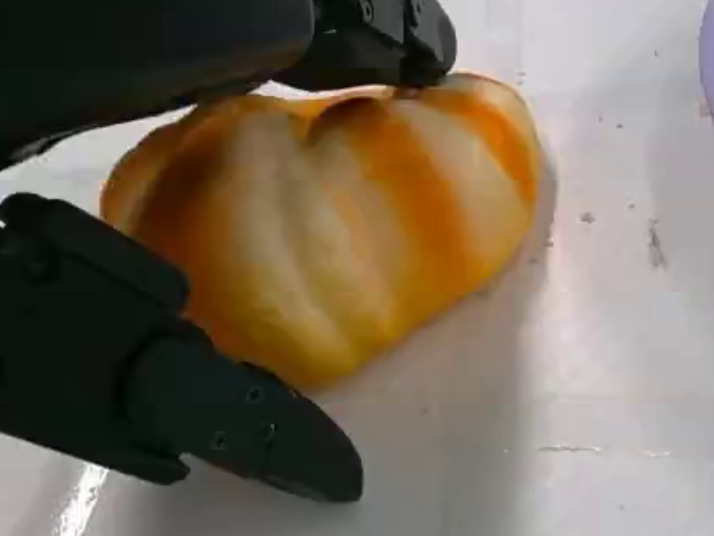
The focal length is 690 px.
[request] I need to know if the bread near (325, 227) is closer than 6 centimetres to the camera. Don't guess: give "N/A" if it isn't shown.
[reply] no
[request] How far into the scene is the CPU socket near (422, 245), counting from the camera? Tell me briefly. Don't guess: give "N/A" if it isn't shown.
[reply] N/A
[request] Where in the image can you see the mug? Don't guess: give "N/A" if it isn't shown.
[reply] N/A
